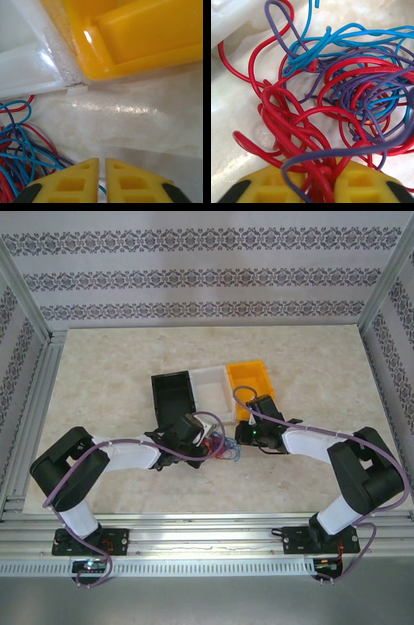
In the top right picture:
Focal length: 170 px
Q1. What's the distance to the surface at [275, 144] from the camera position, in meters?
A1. About 0.094 meters.

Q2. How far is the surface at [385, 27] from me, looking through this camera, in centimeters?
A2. About 11.7 centimeters.

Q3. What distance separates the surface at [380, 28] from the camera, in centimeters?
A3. About 11.7 centimeters.

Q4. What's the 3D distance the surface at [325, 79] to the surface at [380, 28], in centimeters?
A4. About 6.6 centimeters.

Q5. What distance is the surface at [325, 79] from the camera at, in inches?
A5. About 3.4 inches.

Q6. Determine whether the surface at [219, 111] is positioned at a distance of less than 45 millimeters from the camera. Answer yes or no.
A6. No.

